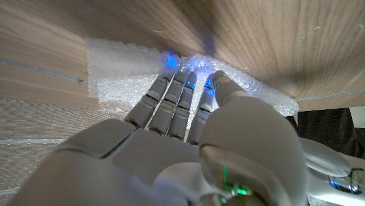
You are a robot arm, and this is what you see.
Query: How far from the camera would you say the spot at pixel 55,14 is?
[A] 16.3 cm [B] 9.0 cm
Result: B
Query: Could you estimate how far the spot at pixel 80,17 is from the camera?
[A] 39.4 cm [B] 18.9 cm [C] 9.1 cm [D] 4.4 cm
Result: C
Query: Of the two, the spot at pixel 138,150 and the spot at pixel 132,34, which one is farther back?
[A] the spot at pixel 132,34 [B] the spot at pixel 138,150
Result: A
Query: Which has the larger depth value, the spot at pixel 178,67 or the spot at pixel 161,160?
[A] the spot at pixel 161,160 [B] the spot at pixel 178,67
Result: B
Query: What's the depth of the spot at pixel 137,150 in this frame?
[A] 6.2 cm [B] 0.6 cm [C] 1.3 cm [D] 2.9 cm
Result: A
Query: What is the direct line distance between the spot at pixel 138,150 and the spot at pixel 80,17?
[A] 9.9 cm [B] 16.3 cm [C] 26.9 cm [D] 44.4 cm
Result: A
